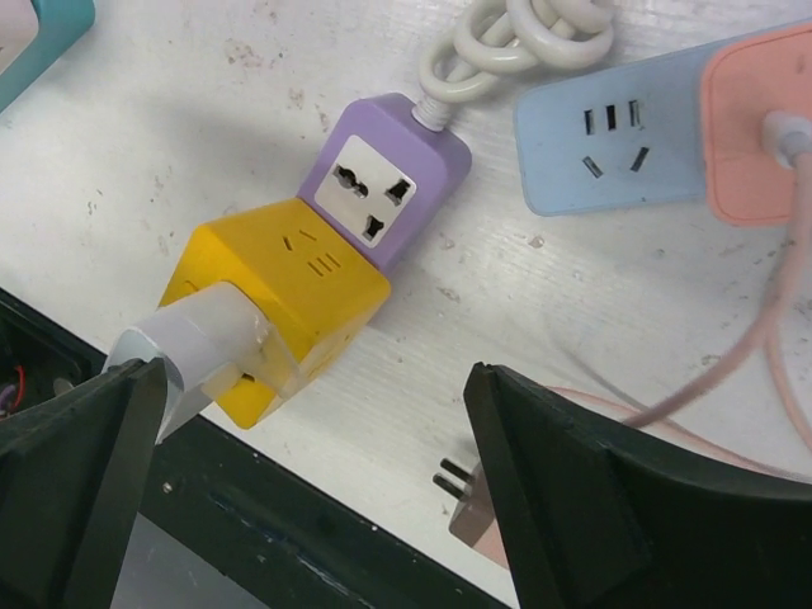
Prompt: If this photo were turned upside down, which would then appear higher in it: the yellow adapter or the blue power strip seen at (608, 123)?
Response: the yellow adapter

Prompt: A curtain is lowered over the photo from its top edge. Which of the blue power strip or the yellow adapter gets covered first?
Response: the blue power strip

Prompt: Would a person facing the camera need to reach to their left to get the blue power strip?
Response: yes

Prompt: Moving the blue power strip only sideways to close the gap with the yellow adapter, does it go right or left?
Response: left

